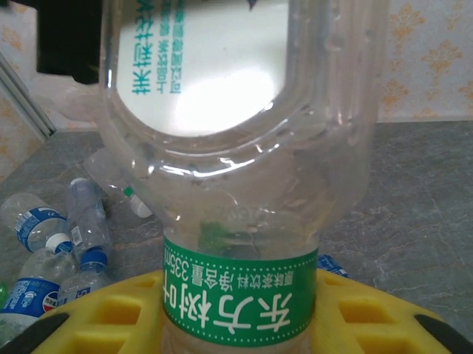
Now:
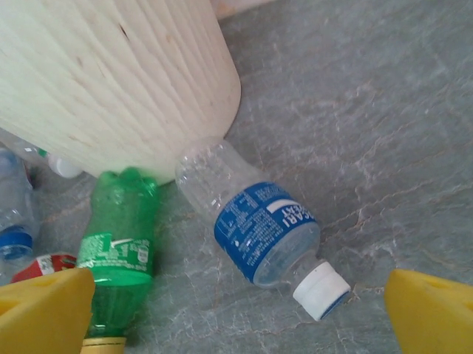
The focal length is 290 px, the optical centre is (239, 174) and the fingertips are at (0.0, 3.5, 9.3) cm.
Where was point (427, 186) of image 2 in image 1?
[423, 289]
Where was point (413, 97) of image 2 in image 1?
[416, 224]
